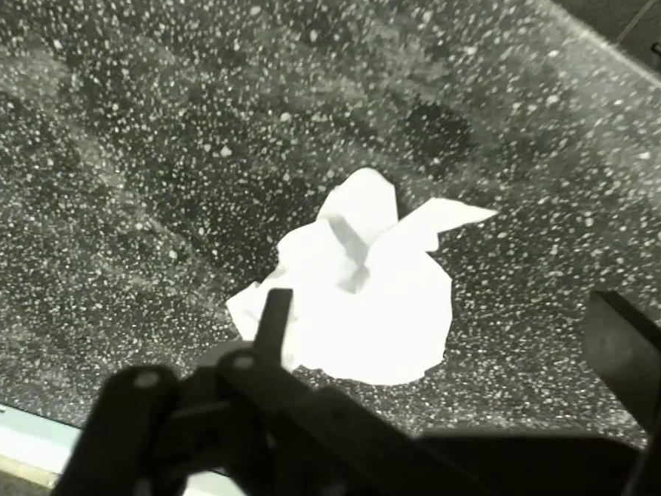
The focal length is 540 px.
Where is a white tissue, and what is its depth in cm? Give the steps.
Position in the image: (374, 307)
Opposite edges: (277, 248), (452, 312)
Size in pixels = sqrt((452 - 277)^2 + (312 - 248)^2) = 186 px
Physical size: about 10.1 cm
Depth = focal length * physical size / size in pixels = 540 * 10.1 / 186 = 29.3 cm
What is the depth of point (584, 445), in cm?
9.3
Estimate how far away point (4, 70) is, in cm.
27.4
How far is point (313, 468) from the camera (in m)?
0.092
